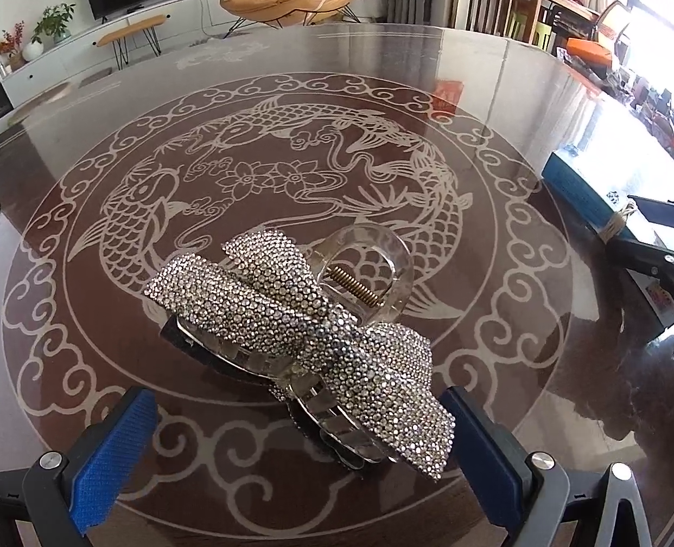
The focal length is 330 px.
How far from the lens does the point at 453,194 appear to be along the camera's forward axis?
0.677ft

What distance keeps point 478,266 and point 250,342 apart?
137 mm

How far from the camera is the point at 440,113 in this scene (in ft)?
0.895

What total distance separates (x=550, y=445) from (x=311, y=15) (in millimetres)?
2000

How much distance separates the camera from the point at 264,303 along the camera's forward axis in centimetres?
8.7

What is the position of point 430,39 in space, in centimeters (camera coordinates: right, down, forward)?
(16.7, -38.4, 43.7)

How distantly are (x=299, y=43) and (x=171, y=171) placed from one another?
1.018 ft

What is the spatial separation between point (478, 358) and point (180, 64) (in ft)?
1.559

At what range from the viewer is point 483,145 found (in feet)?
0.808

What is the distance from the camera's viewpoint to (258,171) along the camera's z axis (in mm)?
212

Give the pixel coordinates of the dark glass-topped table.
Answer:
(356, 81)

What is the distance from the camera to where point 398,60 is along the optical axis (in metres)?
0.353

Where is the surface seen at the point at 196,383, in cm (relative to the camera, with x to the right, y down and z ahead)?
(-6.1, 4.8, 13.1)

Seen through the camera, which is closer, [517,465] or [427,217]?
[517,465]

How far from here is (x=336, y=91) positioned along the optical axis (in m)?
0.287

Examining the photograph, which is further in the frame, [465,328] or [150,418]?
[465,328]

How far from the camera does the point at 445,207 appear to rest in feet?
0.651

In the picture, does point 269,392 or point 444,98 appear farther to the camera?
point 444,98
